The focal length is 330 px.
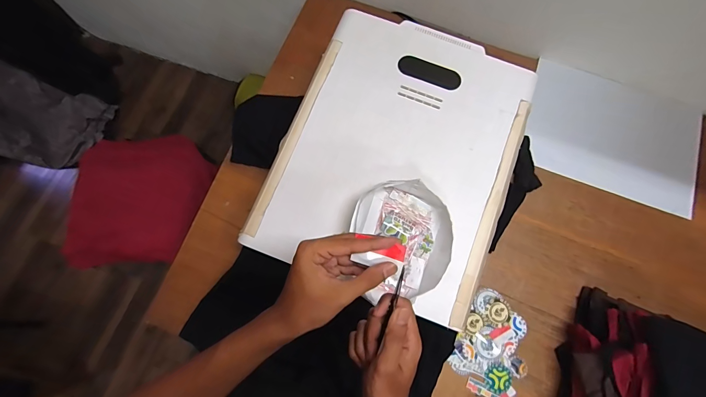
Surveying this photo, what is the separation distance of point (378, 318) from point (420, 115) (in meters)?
0.384

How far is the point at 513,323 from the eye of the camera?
2.266 ft

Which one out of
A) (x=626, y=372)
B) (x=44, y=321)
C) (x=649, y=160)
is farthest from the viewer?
(x=44, y=321)

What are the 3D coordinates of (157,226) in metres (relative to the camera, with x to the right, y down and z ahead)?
(-0.606, 0.087, 1.029)

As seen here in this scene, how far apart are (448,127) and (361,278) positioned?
0.377 metres

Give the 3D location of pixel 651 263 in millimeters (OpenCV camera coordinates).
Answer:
(642, 140, 716)

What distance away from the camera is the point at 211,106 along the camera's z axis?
170.1cm

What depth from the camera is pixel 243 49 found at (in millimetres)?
1771

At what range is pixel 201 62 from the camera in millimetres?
1721

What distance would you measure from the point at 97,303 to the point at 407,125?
1534mm

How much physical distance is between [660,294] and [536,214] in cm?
30.7

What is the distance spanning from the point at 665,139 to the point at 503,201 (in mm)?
560

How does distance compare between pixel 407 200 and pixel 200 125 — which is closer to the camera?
pixel 407 200

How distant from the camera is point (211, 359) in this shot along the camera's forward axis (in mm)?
339

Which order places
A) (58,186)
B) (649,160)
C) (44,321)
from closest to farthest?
(649,160)
(44,321)
(58,186)

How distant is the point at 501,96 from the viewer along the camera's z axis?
2.030 feet

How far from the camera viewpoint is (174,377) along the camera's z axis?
0.331 metres

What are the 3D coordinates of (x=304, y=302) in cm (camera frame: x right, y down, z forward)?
(-4.9, 10.5, 33.6)

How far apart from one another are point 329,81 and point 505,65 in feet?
1.105

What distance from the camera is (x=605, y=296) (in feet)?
2.163

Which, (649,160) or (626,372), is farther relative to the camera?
(649,160)

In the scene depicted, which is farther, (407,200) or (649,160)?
(649,160)

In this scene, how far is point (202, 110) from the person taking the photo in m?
1.698
